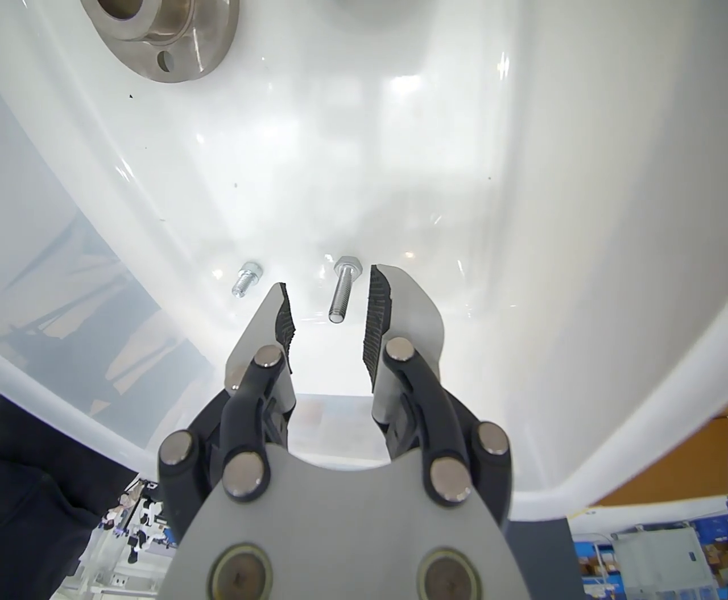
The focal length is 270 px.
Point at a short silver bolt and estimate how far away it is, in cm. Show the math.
Location: (245, 279)
Endpoints: (236, 297), (256, 263)
Size in the image = √((256 − 236)² + (297 − 263)²) = 39 px
Actual size ≈ 2.3 cm
Depth = focal length × actual size ÷ size in the image = 270 × 2.3 ÷ 39 = 15.9 cm
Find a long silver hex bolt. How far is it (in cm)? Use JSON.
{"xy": [341, 290], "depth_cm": 13.9}
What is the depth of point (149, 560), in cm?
415.2
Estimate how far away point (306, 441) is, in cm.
13.5
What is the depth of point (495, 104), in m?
0.095
